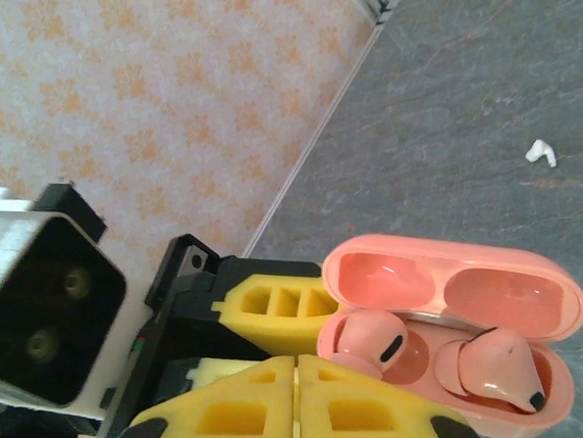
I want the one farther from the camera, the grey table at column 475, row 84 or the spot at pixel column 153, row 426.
The grey table at column 475, row 84.
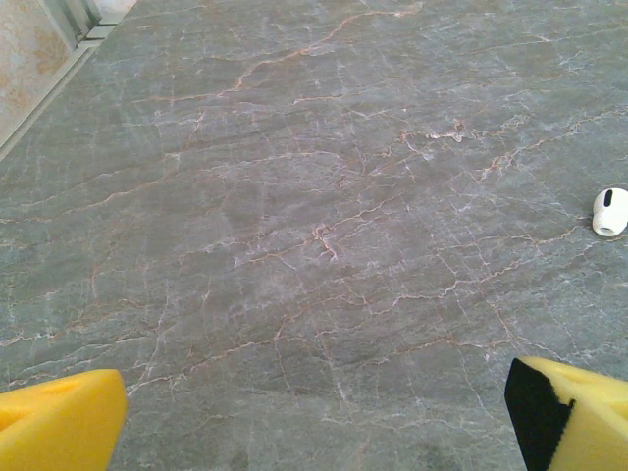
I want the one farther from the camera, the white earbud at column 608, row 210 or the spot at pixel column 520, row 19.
The spot at pixel column 520, row 19.
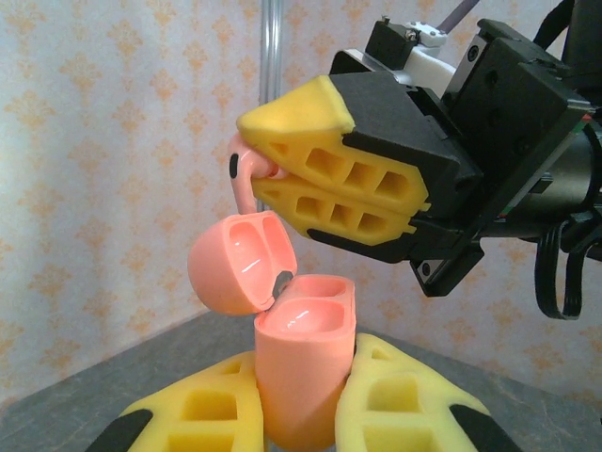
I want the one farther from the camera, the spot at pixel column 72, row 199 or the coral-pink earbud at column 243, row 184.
The spot at pixel column 72, row 199.
